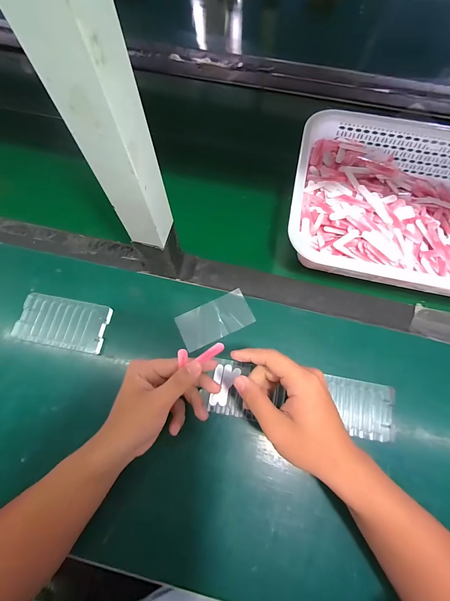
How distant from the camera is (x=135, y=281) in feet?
1.343

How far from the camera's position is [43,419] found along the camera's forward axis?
352mm

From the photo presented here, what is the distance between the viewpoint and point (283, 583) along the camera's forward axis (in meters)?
0.303

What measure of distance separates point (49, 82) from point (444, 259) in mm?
482

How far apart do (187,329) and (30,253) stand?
0.274m

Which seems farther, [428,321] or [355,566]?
[428,321]

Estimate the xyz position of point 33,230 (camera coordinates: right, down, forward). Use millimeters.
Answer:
(-308, -112, 441)

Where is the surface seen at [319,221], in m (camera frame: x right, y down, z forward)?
(0.133, -0.111, 0.385)

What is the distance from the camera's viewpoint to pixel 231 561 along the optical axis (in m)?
0.312

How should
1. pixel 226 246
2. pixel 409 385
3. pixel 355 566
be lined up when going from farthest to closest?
1. pixel 226 246
2. pixel 409 385
3. pixel 355 566

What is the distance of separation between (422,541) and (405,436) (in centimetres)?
13.3

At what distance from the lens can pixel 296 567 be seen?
308 millimetres

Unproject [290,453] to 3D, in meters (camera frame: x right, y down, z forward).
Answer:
(0.058, 0.134, 0.242)

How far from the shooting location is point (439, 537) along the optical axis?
0.242 metres

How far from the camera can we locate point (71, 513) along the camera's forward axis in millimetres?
266

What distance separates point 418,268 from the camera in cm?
37.9

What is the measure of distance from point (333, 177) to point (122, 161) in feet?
1.063

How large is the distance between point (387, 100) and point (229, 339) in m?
0.559

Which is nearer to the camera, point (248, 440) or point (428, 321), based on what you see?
point (248, 440)

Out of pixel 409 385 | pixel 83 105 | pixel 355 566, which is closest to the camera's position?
pixel 83 105

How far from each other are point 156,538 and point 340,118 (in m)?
0.628

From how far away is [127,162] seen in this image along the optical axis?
0.209 meters
